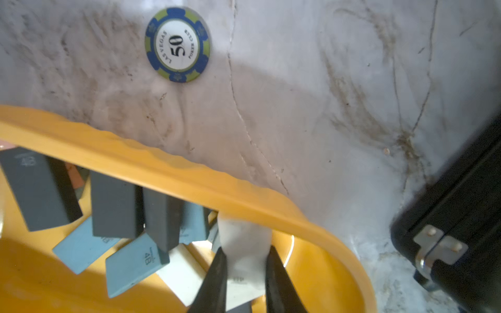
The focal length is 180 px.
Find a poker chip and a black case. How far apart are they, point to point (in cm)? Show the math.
Poker chip: pixel (176, 39), depth ≈ 10.9 cm
Black case: pixel (449, 210), depth ≈ 11.3 cm
Gap in the image plane ≈ 20.1 cm
Depth gap = 11.3 − 10.9 = 0.4 cm
Straight-line distance = √(gap in the image plane² + depth gap²) = √(20.1² + 0.4²) = 20.1 cm
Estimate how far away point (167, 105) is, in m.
0.119
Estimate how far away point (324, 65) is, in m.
0.116
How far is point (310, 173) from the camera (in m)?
0.130
